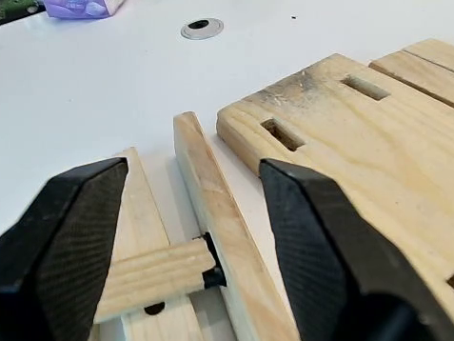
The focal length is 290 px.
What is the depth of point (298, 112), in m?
0.22
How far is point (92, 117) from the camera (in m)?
0.30
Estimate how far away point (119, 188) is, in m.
0.10
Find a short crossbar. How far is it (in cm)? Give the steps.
Position in the image: (155, 275)
Opposite edges: (141, 253), (157, 303)
Size in the image = √((157 - 141)² + (303 - 253)²) = 52 px
True size ≈ 2.7 cm
Depth = focal length × true size / size in the image = 290 × 2.7 / 52 = 15.1 cm
